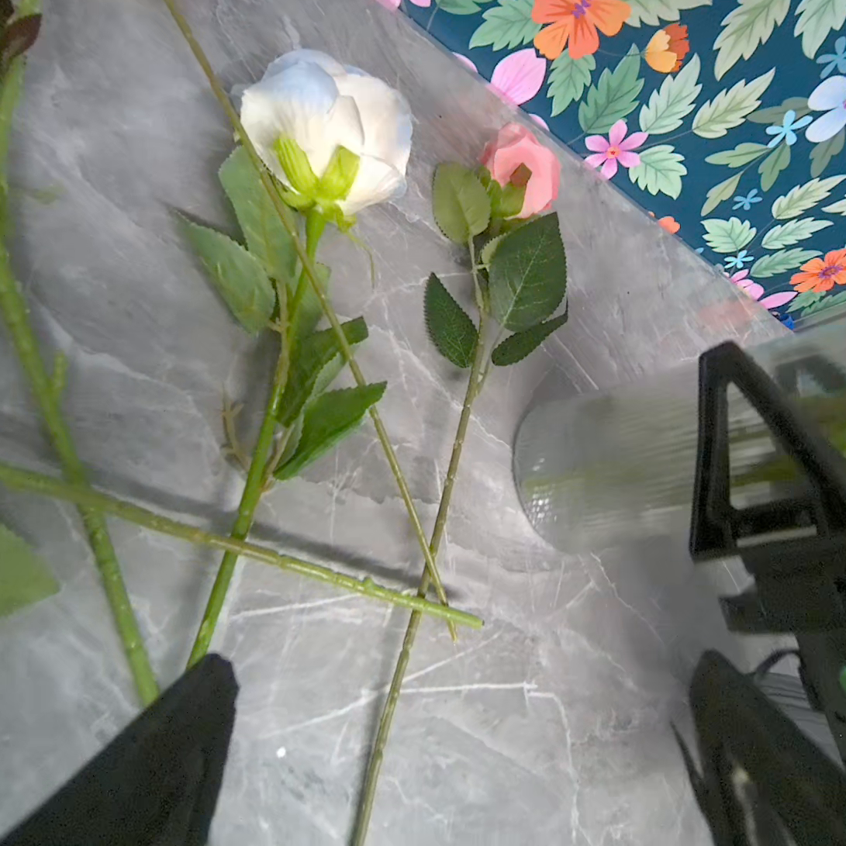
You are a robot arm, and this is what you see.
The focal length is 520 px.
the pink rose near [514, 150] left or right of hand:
right
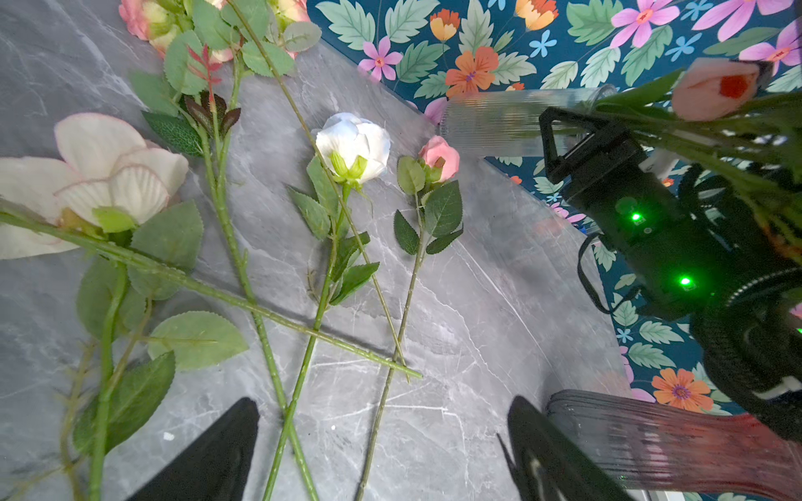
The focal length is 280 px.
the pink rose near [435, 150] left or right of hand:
right
